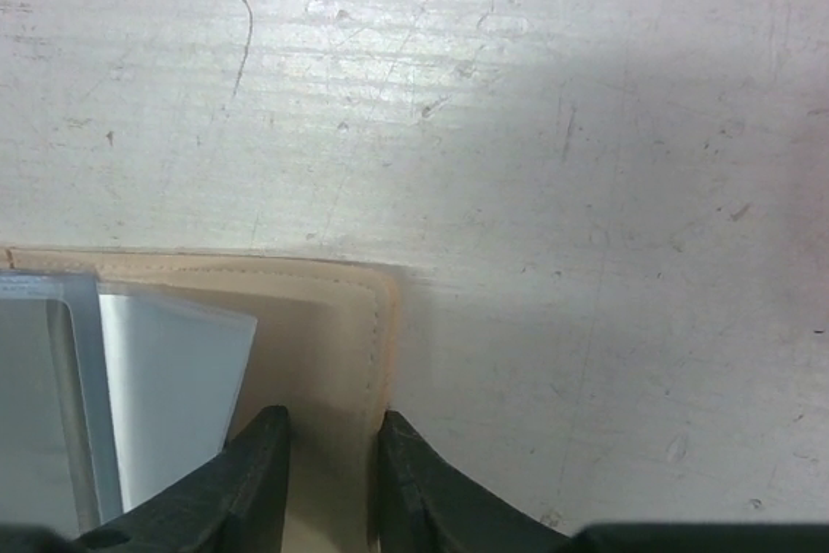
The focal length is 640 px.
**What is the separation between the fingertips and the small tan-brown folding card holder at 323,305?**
I'd put it at 2.8 centimetres.

